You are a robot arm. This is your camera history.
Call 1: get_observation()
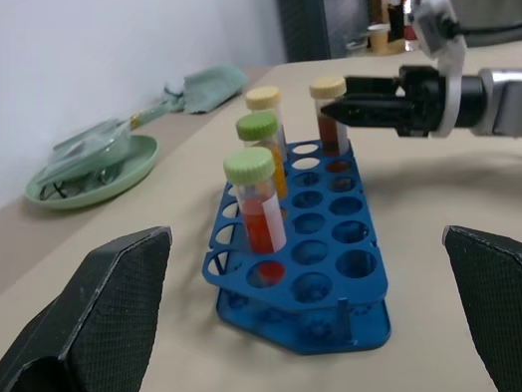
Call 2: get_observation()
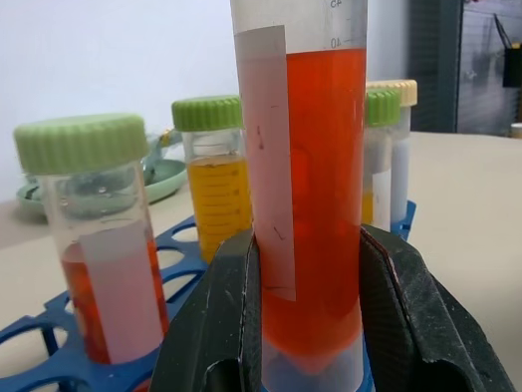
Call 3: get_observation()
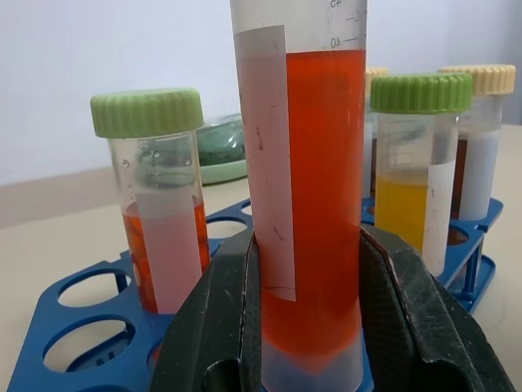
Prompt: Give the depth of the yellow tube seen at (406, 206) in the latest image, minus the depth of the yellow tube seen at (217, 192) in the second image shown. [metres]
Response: -0.03

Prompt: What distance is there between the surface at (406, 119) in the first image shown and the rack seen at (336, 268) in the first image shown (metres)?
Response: 0.16

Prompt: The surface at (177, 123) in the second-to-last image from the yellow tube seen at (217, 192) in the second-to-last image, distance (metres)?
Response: 0.03

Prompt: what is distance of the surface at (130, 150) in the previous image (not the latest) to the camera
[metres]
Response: 0.11

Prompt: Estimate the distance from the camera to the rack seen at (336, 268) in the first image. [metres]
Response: 0.26

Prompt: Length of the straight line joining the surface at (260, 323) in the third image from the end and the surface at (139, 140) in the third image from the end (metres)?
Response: 0.43

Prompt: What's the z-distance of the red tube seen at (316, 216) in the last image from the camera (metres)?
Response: 0.08

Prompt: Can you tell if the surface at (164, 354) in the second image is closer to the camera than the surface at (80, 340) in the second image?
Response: Yes.

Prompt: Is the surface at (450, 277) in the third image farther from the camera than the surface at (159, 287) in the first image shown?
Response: Yes.

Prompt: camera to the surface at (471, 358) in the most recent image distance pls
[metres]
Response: 0.06

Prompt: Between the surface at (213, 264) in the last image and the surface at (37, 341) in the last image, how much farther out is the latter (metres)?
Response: 0.05

